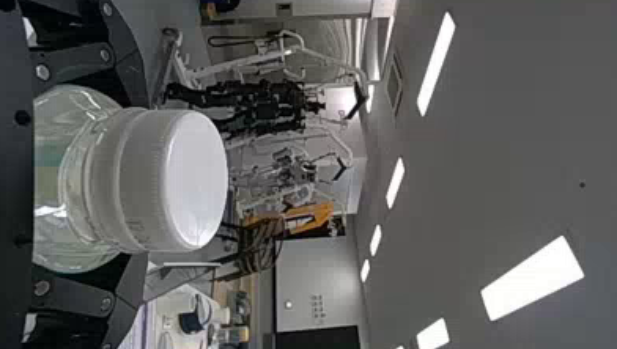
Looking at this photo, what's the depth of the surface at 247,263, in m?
roughly 3.748 metres
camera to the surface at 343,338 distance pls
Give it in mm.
roughly 7699 millimetres
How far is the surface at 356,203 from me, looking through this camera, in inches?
roughly 337.0 inches
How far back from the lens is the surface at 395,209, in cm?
roughly 574.7 centimetres
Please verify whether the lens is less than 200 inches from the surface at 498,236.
yes
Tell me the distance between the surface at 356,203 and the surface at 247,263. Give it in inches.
roughly 203.5 inches
